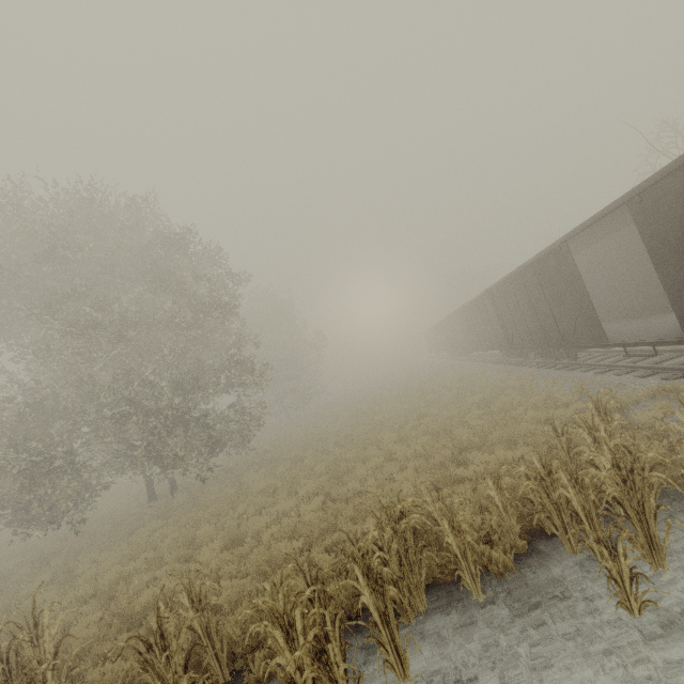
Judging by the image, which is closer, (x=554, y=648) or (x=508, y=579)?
(x=554, y=648)

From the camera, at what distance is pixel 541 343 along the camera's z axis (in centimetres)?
1499

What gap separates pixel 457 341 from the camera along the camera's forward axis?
3192 cm

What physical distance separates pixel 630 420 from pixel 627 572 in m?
5.93

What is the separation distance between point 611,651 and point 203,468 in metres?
14.7

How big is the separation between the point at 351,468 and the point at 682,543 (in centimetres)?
912

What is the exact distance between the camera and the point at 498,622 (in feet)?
15.3

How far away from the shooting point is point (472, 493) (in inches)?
288

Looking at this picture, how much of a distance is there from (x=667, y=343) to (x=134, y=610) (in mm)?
13490

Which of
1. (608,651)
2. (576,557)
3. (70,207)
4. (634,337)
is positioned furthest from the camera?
(70,207)

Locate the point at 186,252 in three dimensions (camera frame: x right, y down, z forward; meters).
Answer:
(-8.64, -4.96, 19.00)

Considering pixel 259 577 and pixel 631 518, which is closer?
pixel 631 518

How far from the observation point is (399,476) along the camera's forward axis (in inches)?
391

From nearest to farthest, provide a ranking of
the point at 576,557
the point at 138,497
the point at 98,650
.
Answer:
the point at 576,557 < the point at 98,650 < the point at 138,497

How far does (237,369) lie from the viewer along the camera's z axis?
58.7 ft

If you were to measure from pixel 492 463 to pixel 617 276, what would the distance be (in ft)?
35.6

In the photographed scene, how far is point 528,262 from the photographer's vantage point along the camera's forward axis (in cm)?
1341

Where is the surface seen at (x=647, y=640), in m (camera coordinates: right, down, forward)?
(3.43, 3.36, 3.85)

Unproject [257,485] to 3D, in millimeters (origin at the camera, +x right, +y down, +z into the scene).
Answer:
(-3713, 6282, 14945)

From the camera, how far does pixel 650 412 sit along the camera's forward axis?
7715 millimetres

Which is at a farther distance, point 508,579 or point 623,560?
point 508,579

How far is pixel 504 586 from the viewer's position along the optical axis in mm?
5199
